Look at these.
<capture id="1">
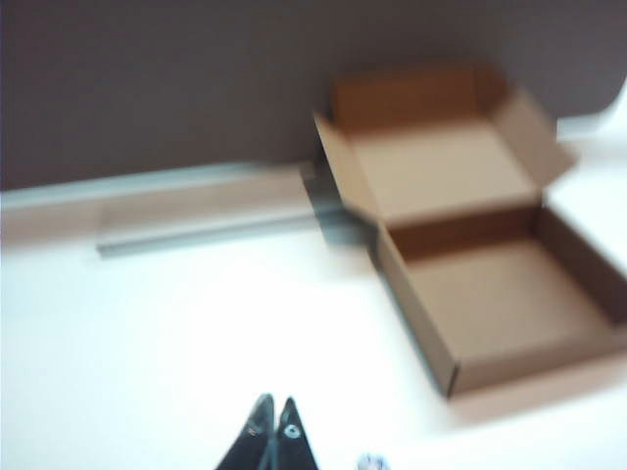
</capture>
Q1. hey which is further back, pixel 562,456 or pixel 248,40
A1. pixel 248,40

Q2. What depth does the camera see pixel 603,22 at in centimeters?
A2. approximately 62.4 cm

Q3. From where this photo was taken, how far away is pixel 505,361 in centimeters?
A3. approximately 37.3 cm

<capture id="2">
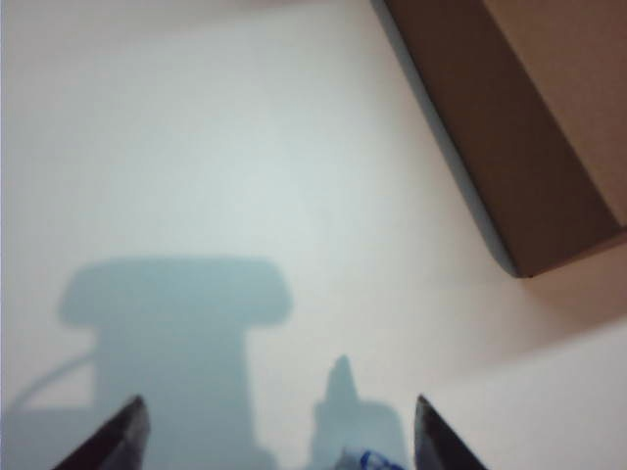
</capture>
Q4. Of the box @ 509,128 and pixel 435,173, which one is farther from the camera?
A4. pixel 435,173

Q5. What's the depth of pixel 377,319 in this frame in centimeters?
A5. approximately 17.7 cm

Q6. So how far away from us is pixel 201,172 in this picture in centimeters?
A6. approximately 19.5 cm

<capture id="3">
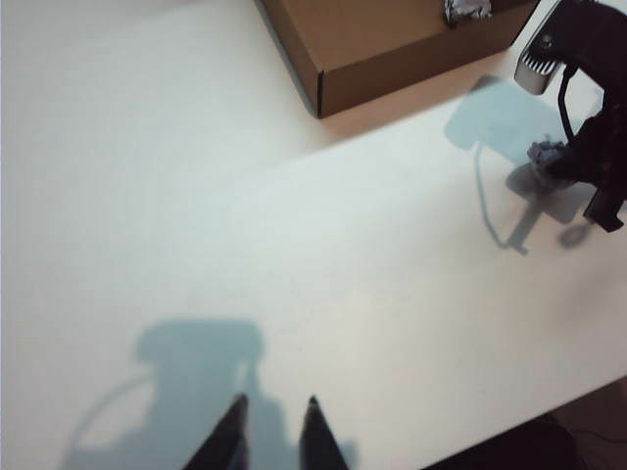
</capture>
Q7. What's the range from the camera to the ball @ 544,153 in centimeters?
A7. approximately 36.9 cm

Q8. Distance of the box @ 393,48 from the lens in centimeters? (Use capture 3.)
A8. approximately 35.5 cm

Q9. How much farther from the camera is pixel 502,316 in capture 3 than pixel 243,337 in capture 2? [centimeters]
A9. 18.4 cm

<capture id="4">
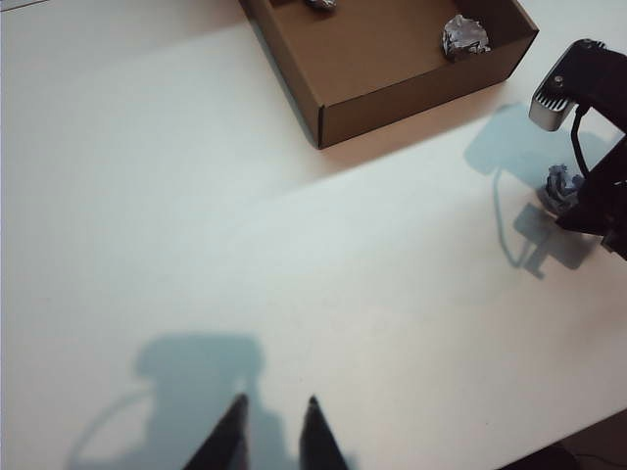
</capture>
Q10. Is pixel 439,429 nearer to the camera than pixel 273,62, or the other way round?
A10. pixel 439,429

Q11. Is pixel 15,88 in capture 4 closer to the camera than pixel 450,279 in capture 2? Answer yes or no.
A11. no

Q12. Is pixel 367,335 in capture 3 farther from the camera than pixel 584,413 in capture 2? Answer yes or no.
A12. yes

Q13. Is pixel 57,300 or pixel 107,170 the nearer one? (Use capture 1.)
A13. pixel 57,300

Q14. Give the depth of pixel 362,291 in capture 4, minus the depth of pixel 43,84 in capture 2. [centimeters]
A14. 15.8 cm

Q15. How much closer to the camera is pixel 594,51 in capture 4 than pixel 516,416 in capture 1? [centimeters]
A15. 9.3 cm

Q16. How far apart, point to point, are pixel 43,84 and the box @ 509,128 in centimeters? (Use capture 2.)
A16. approximately 20.5 cm

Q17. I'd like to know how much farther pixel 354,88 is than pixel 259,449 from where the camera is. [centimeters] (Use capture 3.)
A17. approximately 6.1 cm

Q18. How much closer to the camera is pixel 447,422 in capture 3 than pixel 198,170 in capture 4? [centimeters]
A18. 6.8 cm

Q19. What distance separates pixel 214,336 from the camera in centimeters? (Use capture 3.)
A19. approximately 34.6 cm

